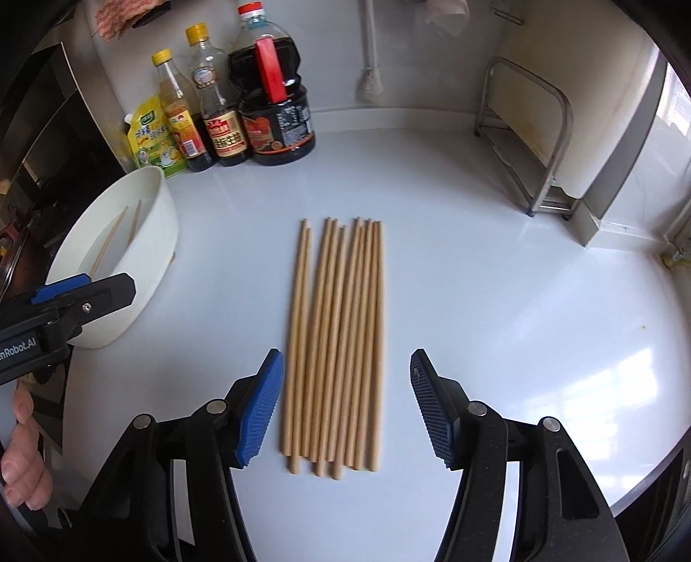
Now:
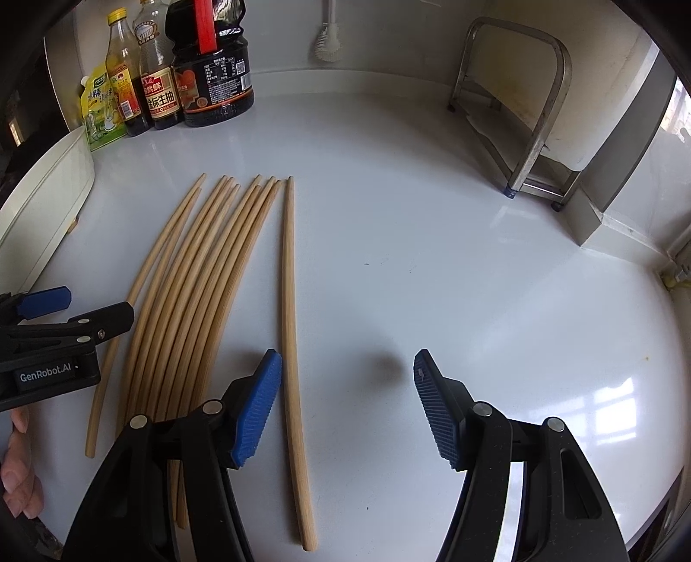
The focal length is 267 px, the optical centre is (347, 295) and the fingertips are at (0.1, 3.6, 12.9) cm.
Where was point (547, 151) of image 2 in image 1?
[556, 183]
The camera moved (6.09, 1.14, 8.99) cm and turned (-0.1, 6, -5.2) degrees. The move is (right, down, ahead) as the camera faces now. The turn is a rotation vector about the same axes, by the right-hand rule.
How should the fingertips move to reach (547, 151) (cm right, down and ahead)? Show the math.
Same point in image 1: (556, 183)
Lens distortion: too large to triangulate
Depth by eye: about 14.9 cm
Right of the camera: about 16.6 cm
Down from the camera: about -11.9 cm
Offset = (right, down, depth) - fingertips = (16.6, -11.9, 14.9) - (0.1, 3.6, 12.9) = (16.5, -15.5, 2.0) cm
Would closing now pinch that exact spot? no
